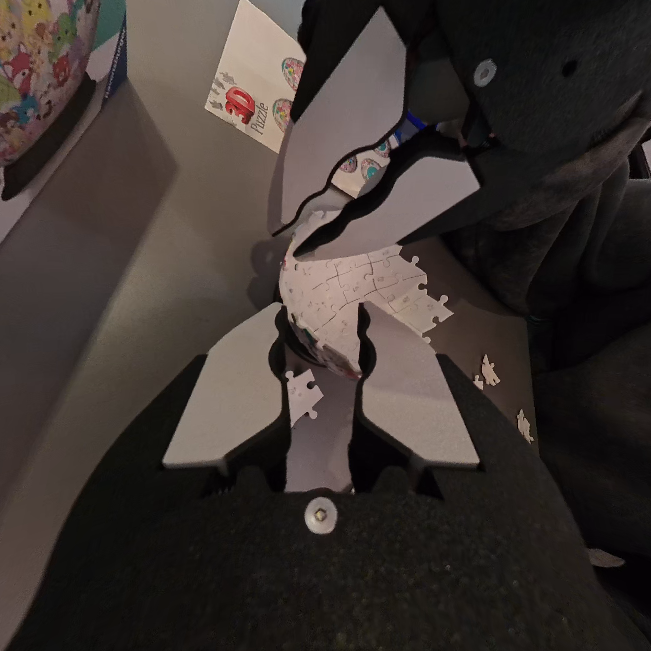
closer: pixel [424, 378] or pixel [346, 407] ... pixel [424, 378]
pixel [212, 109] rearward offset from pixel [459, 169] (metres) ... 0.101
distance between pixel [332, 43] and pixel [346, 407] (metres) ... 0.199
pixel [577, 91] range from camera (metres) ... 0.082
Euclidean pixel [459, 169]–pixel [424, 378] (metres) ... 0.082
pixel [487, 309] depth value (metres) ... 0.380
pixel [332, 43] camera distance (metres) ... 0.085
